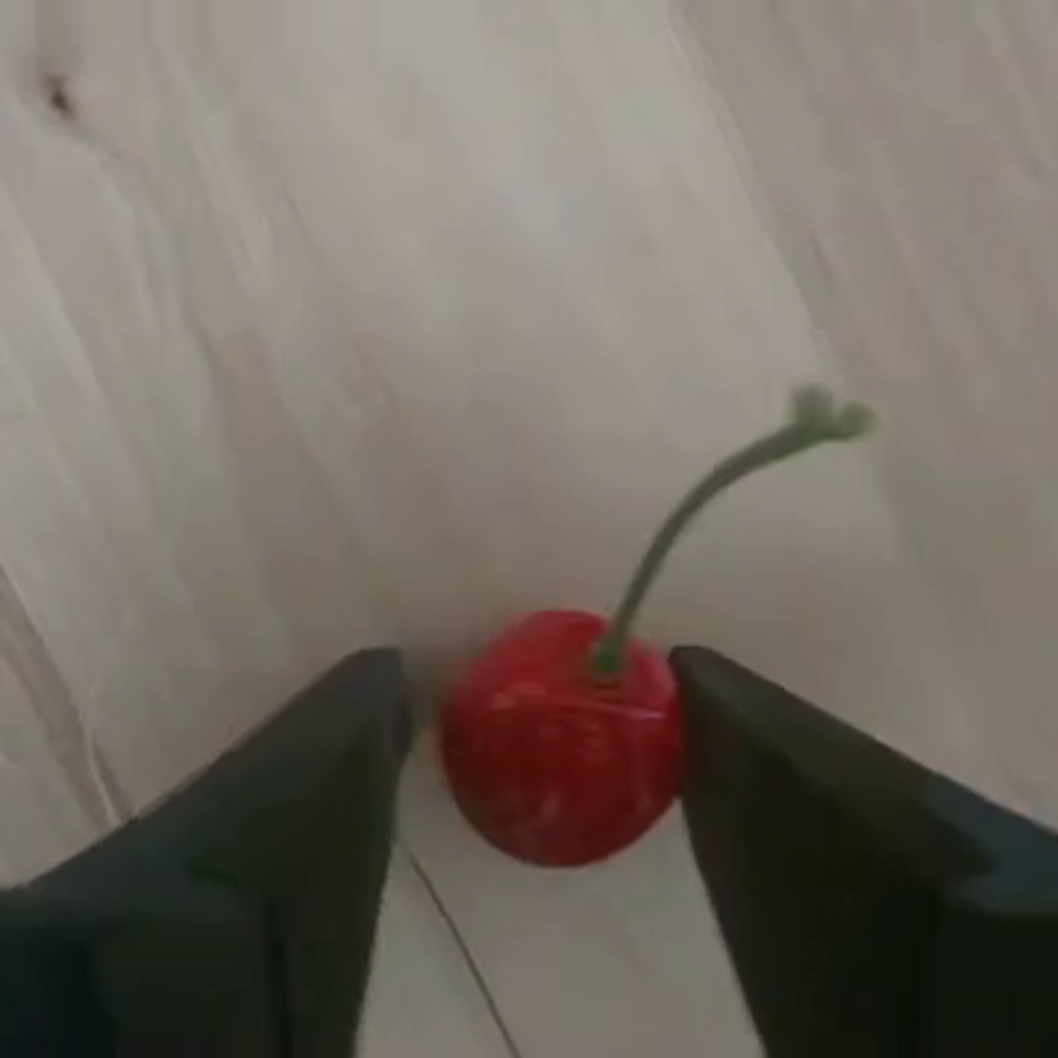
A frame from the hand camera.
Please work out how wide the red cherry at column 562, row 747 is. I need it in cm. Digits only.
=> 2.4
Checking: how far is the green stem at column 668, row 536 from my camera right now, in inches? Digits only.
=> 4.3
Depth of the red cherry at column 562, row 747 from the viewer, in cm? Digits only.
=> 9.0
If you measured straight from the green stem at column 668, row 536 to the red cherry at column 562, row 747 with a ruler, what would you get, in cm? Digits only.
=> 3.2
